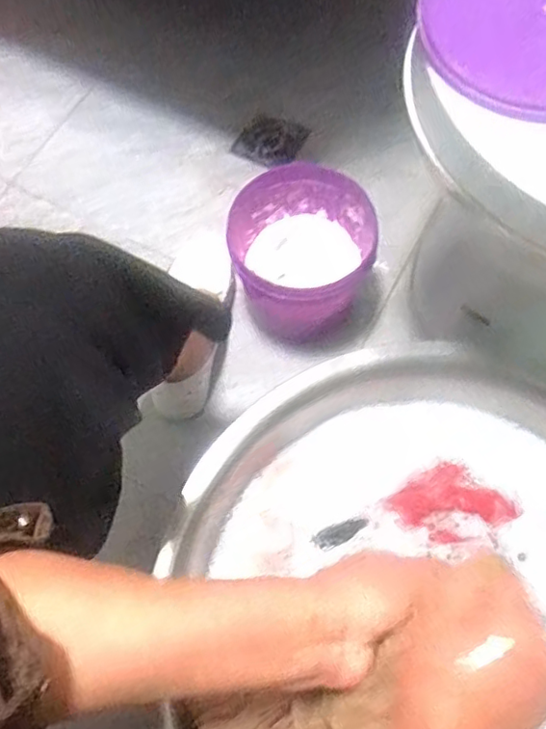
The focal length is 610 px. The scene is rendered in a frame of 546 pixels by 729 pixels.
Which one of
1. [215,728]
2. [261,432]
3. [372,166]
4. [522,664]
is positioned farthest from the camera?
[372,166]

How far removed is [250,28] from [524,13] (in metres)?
0.622

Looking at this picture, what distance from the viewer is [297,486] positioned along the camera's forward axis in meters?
0.678

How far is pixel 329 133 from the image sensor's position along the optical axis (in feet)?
3.200

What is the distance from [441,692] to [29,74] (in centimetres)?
108.4

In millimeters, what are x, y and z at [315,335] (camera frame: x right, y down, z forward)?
(58, -40, 834)

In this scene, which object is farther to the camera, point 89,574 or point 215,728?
point 215,728

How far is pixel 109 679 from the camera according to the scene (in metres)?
0.316

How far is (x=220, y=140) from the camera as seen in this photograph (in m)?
0.990

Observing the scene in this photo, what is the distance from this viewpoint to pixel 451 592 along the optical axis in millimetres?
367

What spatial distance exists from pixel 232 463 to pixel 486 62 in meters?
0.416

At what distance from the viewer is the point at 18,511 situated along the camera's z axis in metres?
0.352

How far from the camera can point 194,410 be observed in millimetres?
789

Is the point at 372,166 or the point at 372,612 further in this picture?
the point at 372,166

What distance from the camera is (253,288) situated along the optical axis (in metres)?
0.703

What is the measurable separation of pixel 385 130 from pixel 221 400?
0.499 metres

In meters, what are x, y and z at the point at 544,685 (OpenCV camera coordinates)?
(0.148, 0.175, 0.333)

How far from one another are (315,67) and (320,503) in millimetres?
686

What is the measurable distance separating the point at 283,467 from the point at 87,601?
377 millimetres

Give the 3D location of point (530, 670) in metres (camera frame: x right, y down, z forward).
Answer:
(0.139, 0.165, 0.329)

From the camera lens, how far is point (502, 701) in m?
0.324

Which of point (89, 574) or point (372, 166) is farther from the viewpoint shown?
point (372, 166)

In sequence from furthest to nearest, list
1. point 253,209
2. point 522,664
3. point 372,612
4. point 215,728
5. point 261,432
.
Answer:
point 253,209 → point 261,432 → point 215,728 → point 372,612 → point 522,664
